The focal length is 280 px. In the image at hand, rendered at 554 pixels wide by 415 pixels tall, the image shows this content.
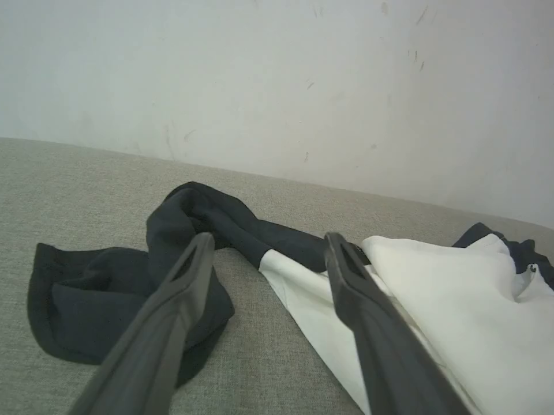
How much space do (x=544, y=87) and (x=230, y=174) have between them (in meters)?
0.59

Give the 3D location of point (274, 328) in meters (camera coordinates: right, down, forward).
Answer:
(-0.002, 0.083, 0.195)

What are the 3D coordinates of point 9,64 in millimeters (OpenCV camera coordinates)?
(-438, -234, 437)

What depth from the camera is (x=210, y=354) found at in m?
0.17

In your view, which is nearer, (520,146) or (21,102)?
(21,102)

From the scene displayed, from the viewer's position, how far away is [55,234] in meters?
0.23

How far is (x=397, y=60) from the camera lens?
46.4 centimetres

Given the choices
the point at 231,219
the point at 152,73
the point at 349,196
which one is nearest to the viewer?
the point at 231,219

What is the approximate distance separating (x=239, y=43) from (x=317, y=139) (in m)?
0.21

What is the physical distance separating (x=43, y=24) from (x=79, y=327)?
0.50 metres

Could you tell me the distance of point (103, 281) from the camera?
18.6 cm

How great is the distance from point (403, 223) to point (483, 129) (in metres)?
0.34

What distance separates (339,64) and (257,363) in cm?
45.8

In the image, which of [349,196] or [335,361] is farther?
[349,196]

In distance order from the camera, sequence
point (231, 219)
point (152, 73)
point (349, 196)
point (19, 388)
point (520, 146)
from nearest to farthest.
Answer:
point (19, 388) < point (231, 219) < point (349, 196) < point (152, 73) < point (520, 146)

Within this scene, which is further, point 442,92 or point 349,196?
point 442,92

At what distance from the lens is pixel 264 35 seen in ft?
1.44

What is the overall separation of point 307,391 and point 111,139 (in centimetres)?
53.3

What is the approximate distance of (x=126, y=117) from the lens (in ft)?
1.63

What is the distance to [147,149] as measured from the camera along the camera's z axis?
0.53 m

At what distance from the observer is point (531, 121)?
0.53 meters

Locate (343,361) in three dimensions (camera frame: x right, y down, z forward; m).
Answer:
(0.041, 0.096, 0.178)

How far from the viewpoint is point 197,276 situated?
0.269 ft
